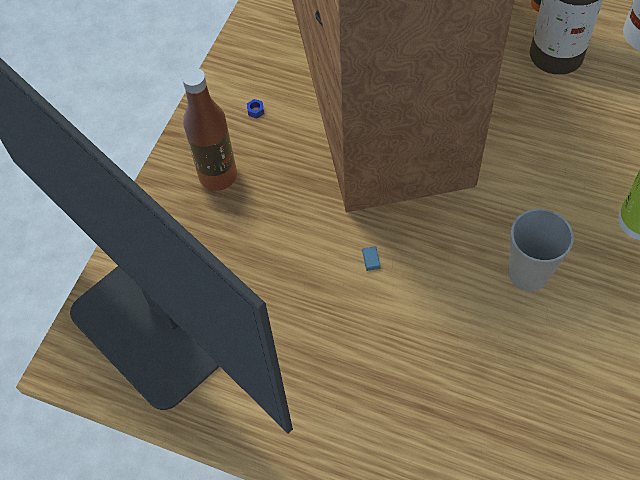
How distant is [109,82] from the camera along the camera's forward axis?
2649 mm

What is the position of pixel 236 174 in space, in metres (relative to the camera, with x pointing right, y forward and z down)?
(-0.128, 1.373, -0.100)

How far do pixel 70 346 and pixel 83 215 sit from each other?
0.771 feet

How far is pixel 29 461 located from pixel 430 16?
1555mm

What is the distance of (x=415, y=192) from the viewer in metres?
1.33

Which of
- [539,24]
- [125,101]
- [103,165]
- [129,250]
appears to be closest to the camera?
[103,165]

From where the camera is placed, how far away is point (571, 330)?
1229 mm

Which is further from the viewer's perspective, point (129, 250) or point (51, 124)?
point (129, 250)

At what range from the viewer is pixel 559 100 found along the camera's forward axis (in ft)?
4.67

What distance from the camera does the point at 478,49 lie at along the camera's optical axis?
1.07 metres

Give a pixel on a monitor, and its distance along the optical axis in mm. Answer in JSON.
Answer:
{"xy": [150, 263], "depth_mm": 980}

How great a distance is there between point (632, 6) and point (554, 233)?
46.0 cm

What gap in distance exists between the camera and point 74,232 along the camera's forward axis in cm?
239.9

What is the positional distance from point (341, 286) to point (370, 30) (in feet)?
1.33

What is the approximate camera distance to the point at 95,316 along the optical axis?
1258 mm

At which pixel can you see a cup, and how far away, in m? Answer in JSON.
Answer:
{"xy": [540, 243], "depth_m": 1.253}

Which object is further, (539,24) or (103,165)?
(539,24)

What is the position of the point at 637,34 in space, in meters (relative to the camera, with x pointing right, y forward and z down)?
(0.511, 1.445, -0.331)

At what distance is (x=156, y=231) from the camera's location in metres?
0.85
